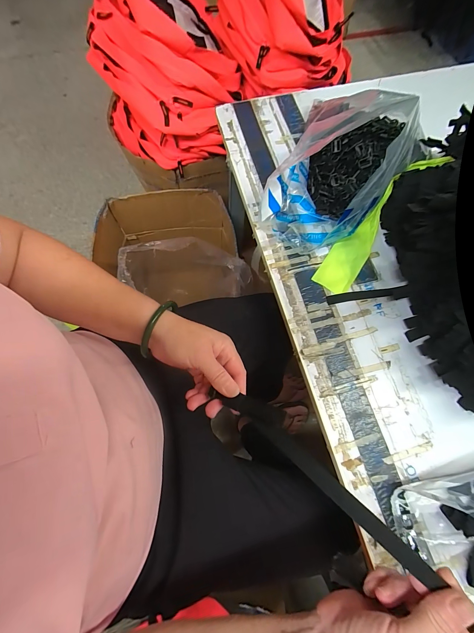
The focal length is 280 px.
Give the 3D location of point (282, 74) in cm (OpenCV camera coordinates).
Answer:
(11.9, -63.0, 72.5)

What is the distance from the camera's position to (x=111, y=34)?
0.66 meters

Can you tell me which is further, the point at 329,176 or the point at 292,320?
the point at 329,176

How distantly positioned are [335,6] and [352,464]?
1.09m

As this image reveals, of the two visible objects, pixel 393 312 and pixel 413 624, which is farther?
pixel 393 312

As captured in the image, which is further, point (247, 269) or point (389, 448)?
point (247, 269)

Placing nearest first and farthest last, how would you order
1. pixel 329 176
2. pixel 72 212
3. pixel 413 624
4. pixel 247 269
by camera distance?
pixel 413 624, pixel 329 176, pixel 247 269, pixel 72 212

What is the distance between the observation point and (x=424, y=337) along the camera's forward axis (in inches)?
16.75

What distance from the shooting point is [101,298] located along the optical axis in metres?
0.31

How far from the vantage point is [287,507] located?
0.42 metres

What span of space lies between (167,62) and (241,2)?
319 mm

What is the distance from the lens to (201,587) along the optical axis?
1.172ft

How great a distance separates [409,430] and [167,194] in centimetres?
85.9

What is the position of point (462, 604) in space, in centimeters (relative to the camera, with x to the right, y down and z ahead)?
(15.6, 19.9, 19.3)

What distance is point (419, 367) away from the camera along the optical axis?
413mm

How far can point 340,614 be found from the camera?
222 millimetres

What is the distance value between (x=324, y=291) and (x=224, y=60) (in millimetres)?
684

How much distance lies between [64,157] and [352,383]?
1.99m

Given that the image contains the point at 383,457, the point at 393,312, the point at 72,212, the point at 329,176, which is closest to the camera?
the point at 383,457

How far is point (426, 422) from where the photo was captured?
1.268 feet

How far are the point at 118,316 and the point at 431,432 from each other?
0.43 meters

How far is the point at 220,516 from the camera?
398 millimetres

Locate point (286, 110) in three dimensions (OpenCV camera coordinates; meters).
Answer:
(0.105, -0.433, 0.588)
